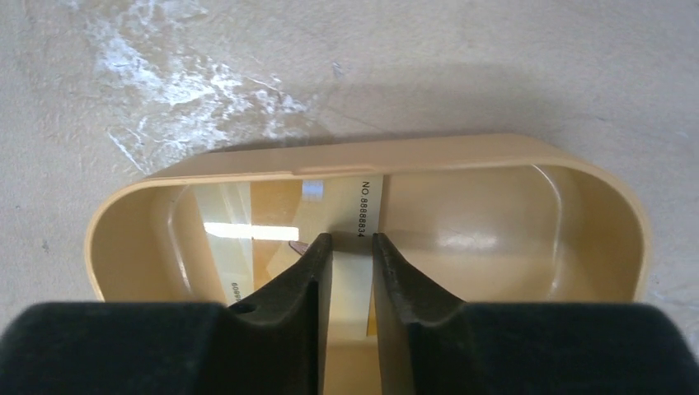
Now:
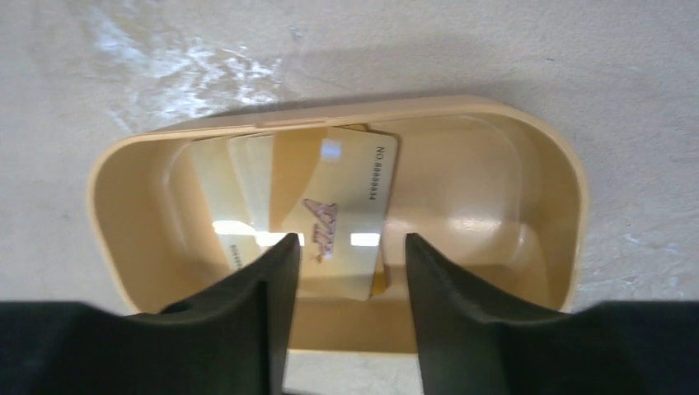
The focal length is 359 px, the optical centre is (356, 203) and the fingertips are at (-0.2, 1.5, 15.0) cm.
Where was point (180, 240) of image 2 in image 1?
[181, 280]
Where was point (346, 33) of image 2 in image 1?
[393, 75]
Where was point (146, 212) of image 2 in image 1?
[147, 255]
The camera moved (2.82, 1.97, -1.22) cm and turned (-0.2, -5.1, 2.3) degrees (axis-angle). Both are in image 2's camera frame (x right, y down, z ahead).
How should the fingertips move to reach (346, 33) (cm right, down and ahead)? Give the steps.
Match in image 1: (393, 75)
Lens distortion: small
Corrected for the turn = (393, 75) rotated by (0.2, 5.1, -2.3) degrees = (420, 70)
Parallax in x = 420 - 346 = 74 px
Pixels from centre = 420 - 356 = 64 px
Depth = (focal length * move right - pixels from centre * move ahead) / parallax = (359 * 2.82 - 64 * (-1.22)) / 74 = (1012.38 - (-78.08)) / 74 = 1090.46 / 74 = 14.7 cm
Right of the camera = (x - centre x) * depth / focal length = (346 - 356) * 14.7 / 359 = -0.4 cm
Down from the camera = (y - centre y) * depth / focal length = (33 - 203) * 14.7 / 359 = -7.0 cm
From the fingertips = (right, down, depth) - fingertips = (-0.4, -7.0, 14.7) - (-0.2, 1.5, 15.0) = (-0.2, -8.5, -0.3) cm
Between the fingers? no
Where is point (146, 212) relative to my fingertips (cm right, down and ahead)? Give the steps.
Match in image 1: (147, 255)
Lens distortion: small
Corrected for the turn = (147, 255) rotated by (0.2, 5.1, -2.3) degrees = (190, 259)
Parallax in y = 259 - 212 = 47 px
Pixels from centre = 259 - 203 = 56 px
Depth = (focal length * move down - pixels from centre * move ahead) / parallax = (359 * 1.97 - 56 * (-1.22)) / 47 = (707.23 - (-68.32)) / 47 = 775.55 / 47 = 16.5 cm
Right of the camera = (x - centre x) * depth / focal length = (146 - 356) * 16.5 / 359 = -9.7 cm
Down from the camera = (y - centre y) * depth / focal length = (212 - 203) * 16.5 / 359 = 0.4 cm
From the fingertips = (right, down, depth) - fingertips = (-9.7, 0.4, 16.5) - (-0.2, 1.5, 15.0) = (-9.5, -1.1, 1.5) cm
Between the fingers? no
